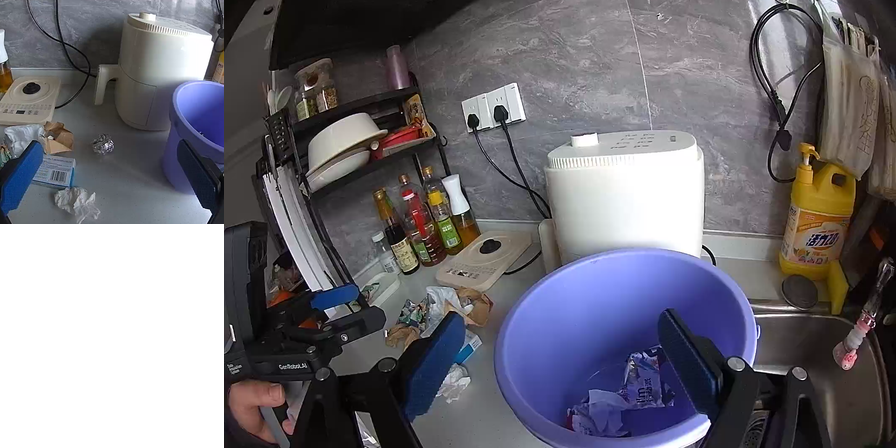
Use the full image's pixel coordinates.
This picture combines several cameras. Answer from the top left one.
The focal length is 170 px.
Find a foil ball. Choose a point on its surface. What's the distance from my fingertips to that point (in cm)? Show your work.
Where the fingertips would meet: at (108, 138), depth ≈ 13.1 cm
Foil ball: at (103, 144), depth ≈ 33.0 cm
Ahead = object depth − fingertip depth = 33.0 − 13.1 = 19.9 cm
Right of the fingertips ≈ -1.1 cm
Down from the fingertips ≈ 6.6 cm
Straight-line distance = √(ahead² + right² + down²) = √(19.9² + (-1.1)² + 6.6²) = 21.0 cm
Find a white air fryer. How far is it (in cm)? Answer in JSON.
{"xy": [161, 72], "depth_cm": 32.2}
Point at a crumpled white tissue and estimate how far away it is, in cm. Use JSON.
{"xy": [78, 202], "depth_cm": 24.4}
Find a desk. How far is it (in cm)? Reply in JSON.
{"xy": [137, 220], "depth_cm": 22.9}
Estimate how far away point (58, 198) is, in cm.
24.8
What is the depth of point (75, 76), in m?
0.567
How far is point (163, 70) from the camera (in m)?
0.319
